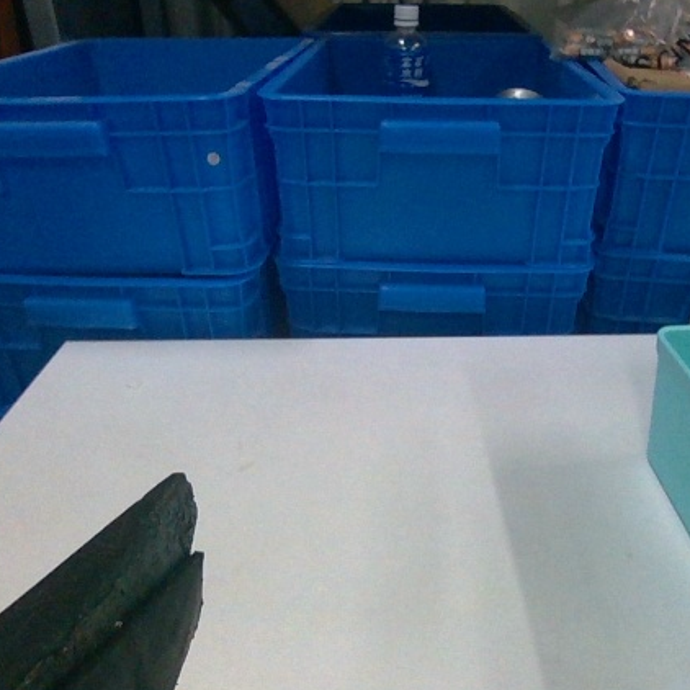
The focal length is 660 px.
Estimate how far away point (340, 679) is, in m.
0.33
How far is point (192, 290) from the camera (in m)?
0.59
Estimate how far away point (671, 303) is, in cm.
68.2
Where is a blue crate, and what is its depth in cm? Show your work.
Location: (468, 177)
Endpoints: (277, 149), (604, 149)
Apparent size = 604 - 277 = 327 px
Real size ≈ 28.5 cm
Distance from the camera = focal length * real size / apparent size = 660 * 28.5 / 327 = 57.5 cm
